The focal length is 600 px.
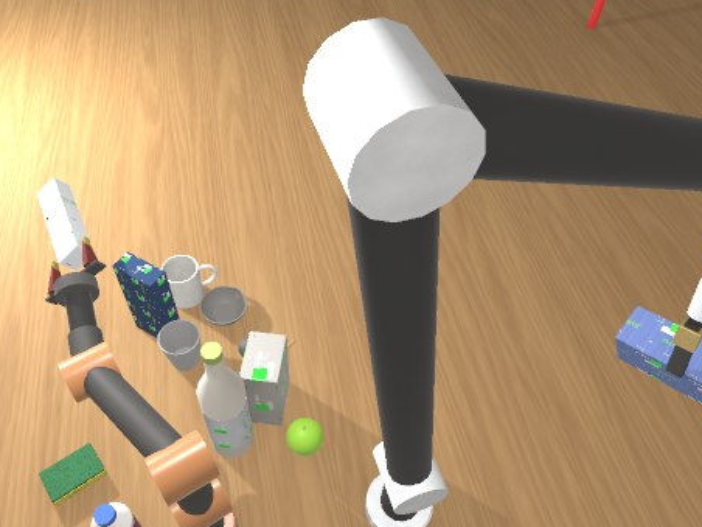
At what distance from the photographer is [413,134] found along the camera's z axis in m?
0.328

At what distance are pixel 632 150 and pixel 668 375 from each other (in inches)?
21.47

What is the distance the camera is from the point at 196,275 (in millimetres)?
1221

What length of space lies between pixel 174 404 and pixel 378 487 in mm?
411

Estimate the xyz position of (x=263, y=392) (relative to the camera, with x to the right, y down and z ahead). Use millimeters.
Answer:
(-150, 219, 1011)

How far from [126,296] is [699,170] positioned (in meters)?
0.958

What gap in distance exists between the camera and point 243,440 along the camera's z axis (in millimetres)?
1028

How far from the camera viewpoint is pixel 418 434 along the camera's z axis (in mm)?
701

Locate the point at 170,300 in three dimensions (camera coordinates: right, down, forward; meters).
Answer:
(-0.344, 0.071, 1.128)

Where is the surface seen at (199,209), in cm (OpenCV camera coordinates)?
(-37.0, -13.2, 145.7)

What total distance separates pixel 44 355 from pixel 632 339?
1061mm

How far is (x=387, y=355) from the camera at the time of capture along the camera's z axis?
0.551 meters

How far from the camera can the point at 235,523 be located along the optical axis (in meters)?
0.958

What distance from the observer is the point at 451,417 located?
1137 mm

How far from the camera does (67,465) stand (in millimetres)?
1008

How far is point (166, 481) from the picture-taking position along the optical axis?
74.8 cm
